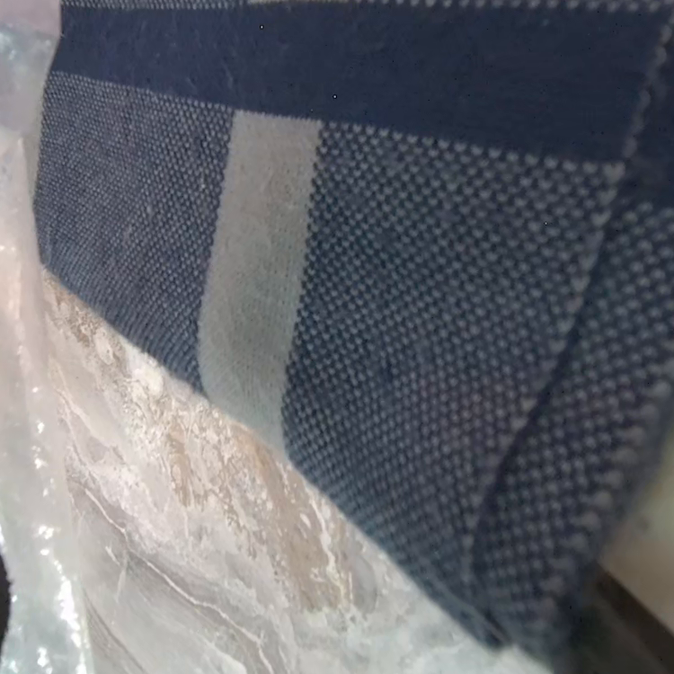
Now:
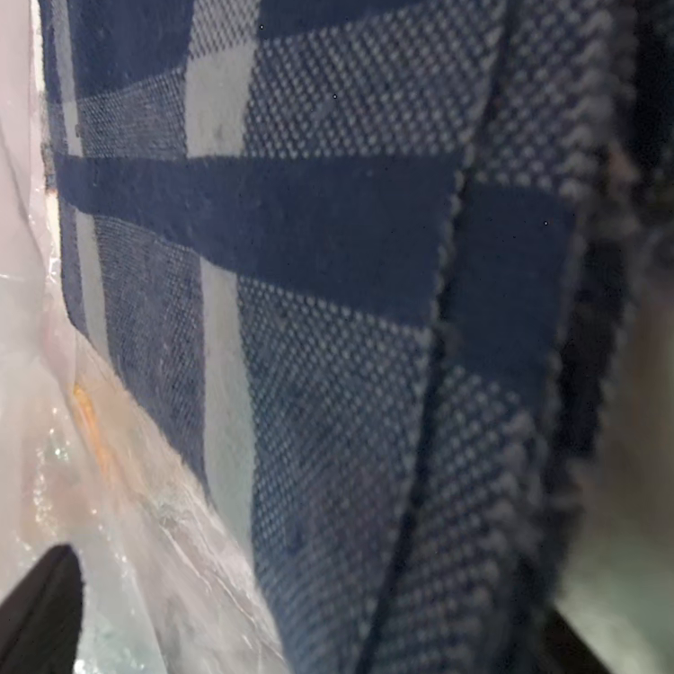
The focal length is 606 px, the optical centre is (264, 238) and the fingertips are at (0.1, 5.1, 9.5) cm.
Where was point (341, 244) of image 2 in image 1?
[500, 88]
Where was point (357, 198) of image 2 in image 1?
[524, 45]
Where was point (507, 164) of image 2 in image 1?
out of view
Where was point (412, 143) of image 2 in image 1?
out of view
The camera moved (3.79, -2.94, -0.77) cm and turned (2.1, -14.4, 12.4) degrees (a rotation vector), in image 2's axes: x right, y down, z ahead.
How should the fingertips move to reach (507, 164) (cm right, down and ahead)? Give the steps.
Match in image 1: out of view, so can't triangulate
Depth by eye ≈ 7.6 cm
Right of the camera = (x − centre x) × depth / focal length = (507 − 264) × 7.6 / 606 = 3.0 cm
Down from the camera = (y − centre y) × depth / focal length = (164 − 238) × 7.6 / 606 = -0.9 cm
Offset = (right, down, depth) − fingertips = (3.0, -0.9, 7.6) − (0.1, 5.1, 9.5) = (2.9, -6.0, -1.9) cm
Would the fingertips close on that exact spot? no
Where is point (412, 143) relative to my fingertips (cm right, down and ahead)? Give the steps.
Match in image 1: out of view, so can't triangulate
Depth by eye ≈ 8.7 cm
Right of the camera = (x − centre x) × depth / focal length = (412 − 264) × 8.7 / 606 = 2.1 cm
Down from the camera = (y − centre y) × depth / focal length = (143 − 238) × 8.7 / 606 = -1.4 cm
Offset = (right, down, depth) − fingertips = (2.1, -1.4, 8.7) − (0.1, 5.1, 9.5) = (2.0, -6.5, -0.8) cm
Would the fingertips close on that exact spot? no
